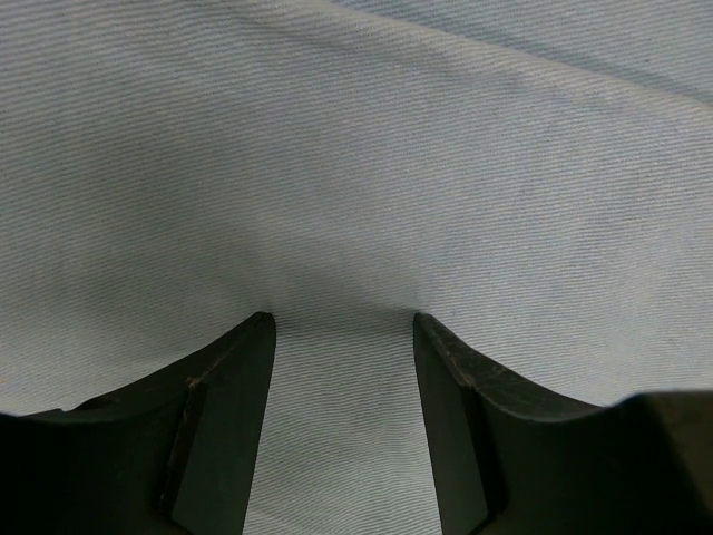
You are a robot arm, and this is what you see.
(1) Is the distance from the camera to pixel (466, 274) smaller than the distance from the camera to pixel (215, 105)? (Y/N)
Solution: N
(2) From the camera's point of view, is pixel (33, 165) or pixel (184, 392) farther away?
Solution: pixel (33, 165)
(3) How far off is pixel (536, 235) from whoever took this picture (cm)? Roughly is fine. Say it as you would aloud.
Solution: fourteen centimetres
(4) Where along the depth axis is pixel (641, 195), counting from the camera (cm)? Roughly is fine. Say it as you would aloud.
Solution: fourteen centimetres
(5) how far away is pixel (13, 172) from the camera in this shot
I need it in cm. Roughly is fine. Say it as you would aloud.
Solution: twelve centimetres
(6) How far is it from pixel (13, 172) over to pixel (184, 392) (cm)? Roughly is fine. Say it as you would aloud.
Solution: ten centimetres
